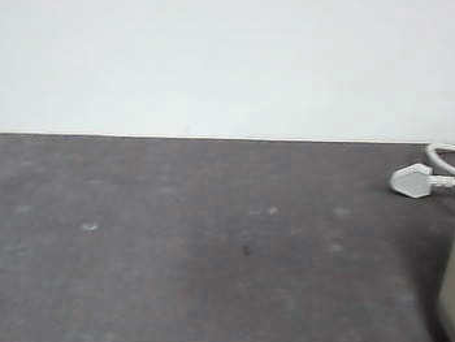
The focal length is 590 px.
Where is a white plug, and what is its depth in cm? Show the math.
Pixel: (414, 180)
Edges: (422, 164), (430, 194)
Size in the image = √((430 − 422)² + (194 − 164)²) = 31 px
Actual size ≈ 3.1 cm
Depth = focal length × actual size ÷ size in the image = 590 × 3.1 ÷ 31 = 59.0 cm
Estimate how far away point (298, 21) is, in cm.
68.7
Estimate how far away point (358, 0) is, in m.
0.67
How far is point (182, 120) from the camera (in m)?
0.75
